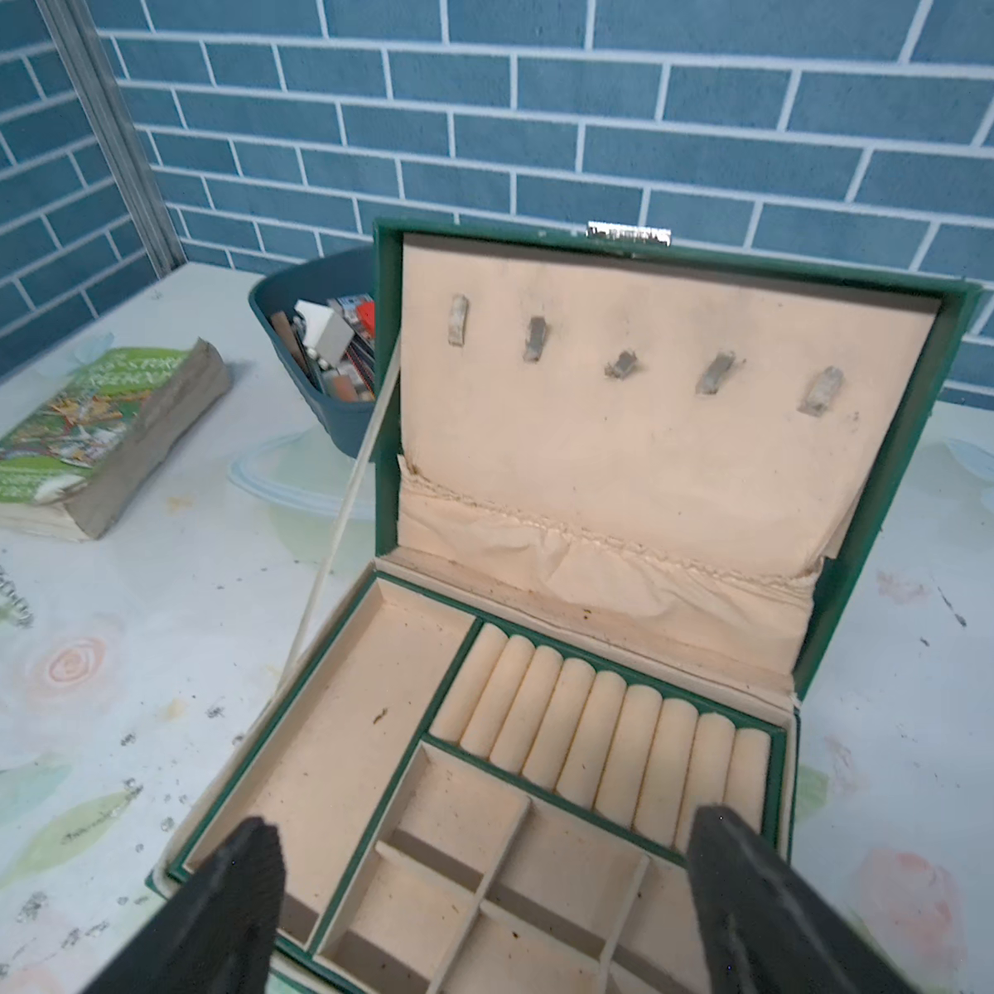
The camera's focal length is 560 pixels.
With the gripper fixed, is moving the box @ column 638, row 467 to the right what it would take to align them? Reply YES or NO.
NO
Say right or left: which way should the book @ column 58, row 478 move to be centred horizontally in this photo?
right
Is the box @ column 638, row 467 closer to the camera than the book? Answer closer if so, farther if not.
closer
